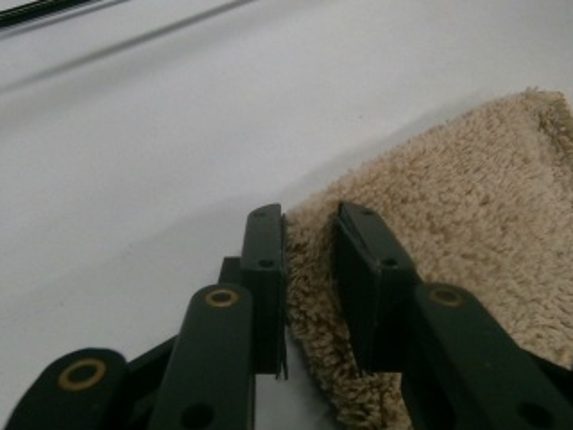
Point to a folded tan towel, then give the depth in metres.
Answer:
(498, 206), 0.111 metres

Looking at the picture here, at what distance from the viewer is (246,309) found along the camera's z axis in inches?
2.48

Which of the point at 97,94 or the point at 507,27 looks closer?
the point at 97,94

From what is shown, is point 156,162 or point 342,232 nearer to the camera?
point 342,232

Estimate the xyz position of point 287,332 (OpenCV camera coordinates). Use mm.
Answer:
(0, 28, 92)

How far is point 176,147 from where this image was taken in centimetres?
12.0

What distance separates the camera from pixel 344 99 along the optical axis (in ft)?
0.475

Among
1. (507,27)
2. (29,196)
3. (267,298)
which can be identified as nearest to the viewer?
(267,298)

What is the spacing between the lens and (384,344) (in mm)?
72

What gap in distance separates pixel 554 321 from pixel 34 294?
0.130 m

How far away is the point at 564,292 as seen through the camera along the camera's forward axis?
0.104 meters

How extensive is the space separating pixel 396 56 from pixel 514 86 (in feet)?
0.179

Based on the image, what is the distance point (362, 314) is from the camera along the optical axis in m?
0.077

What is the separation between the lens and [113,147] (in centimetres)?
11.5

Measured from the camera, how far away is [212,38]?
0.464 feet

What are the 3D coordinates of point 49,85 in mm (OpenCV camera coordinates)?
(-75, -41, 118)

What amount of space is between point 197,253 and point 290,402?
4.6 cm

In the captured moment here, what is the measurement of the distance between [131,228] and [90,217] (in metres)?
0.012
